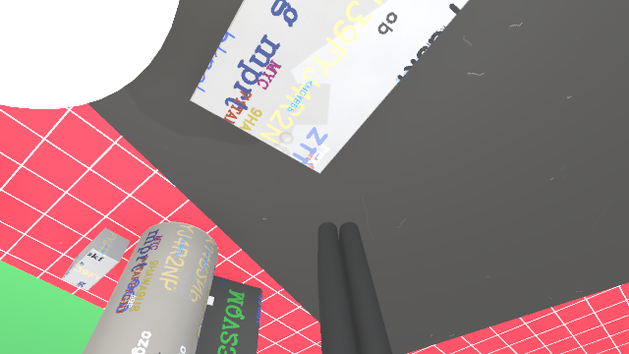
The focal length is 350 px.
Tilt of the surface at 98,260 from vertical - 89°
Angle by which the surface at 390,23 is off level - 0°
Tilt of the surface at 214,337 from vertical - 0°
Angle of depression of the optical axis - 54°
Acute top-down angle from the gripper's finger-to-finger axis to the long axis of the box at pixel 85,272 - 44°
